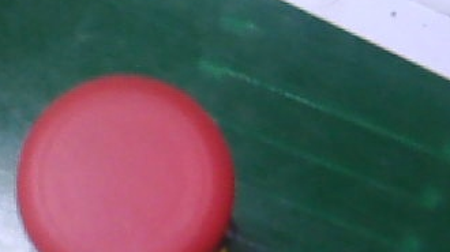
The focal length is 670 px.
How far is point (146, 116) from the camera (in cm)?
11.3
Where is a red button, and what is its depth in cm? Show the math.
Pixel: (126, 166)
Edge pixels: (18, 185), (233, 185)
Span in pixels = 233 − 18 = 215 px
True span ≈ 3.6 cm
Depth = focal length × true span / span in pixels = 670 × 3.6 / 215 = 11.2 cm
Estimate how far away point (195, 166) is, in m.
0.111
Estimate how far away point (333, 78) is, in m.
0.199
